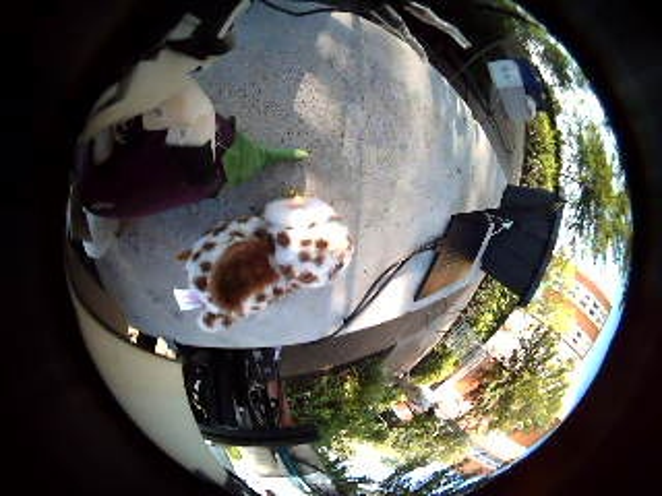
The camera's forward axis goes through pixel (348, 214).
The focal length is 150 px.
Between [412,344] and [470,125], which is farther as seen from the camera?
[412,344]

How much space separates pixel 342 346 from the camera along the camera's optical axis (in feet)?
4.080

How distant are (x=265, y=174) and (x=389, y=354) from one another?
2.764 metres

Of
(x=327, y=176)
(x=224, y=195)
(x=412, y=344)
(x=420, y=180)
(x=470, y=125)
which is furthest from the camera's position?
(x=412, y=344)

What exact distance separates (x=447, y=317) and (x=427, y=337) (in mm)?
596

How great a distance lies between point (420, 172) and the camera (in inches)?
9.07

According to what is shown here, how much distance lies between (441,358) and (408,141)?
211.55 inches

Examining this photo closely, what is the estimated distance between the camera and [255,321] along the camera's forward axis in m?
0.203

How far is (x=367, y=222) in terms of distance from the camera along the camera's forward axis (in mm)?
217

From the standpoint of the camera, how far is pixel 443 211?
0.969 ft

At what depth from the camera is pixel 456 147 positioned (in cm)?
25.4

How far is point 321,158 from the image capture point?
161 mm

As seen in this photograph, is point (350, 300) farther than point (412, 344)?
No

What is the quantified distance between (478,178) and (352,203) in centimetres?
40.5

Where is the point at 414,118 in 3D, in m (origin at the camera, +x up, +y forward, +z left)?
(0.168, 0.192, -0.104)

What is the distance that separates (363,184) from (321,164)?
0.196ft

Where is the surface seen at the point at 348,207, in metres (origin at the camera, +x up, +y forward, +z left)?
(0.028, 0.197, -0.003)

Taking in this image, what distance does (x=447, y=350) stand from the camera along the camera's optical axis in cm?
301.2

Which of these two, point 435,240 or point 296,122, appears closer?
point 296,122

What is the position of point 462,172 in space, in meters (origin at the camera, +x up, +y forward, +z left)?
(0.130, 0.288, -0.263)

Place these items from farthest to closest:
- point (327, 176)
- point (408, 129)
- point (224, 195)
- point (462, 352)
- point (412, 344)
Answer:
point (462, 352) > point (412, 344) > point (408, 129) > point (327, 176) > point (224, 195)

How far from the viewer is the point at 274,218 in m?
0.116

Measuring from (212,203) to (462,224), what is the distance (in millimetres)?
466
